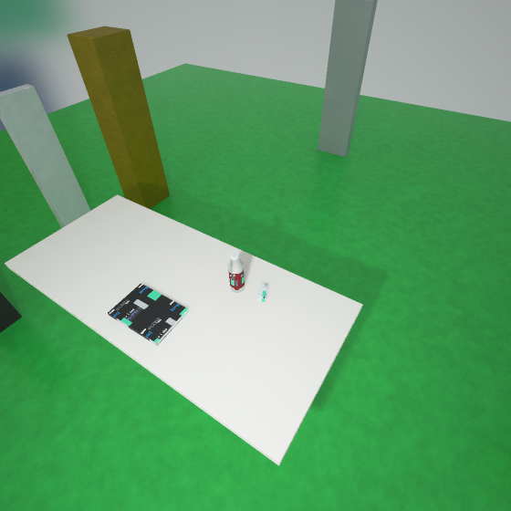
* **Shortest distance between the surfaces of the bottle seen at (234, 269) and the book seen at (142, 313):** 16.2 centimetres
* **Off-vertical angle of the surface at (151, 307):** 90 deg
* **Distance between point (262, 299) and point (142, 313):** 39.3 centimetres
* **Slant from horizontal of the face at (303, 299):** 0 deg
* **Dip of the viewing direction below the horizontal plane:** 44 deg
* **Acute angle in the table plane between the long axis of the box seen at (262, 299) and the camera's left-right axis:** 82 deg
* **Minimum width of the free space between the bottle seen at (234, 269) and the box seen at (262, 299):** 5.7 centimetres
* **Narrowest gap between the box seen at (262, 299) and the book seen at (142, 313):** 23.4 centimetres
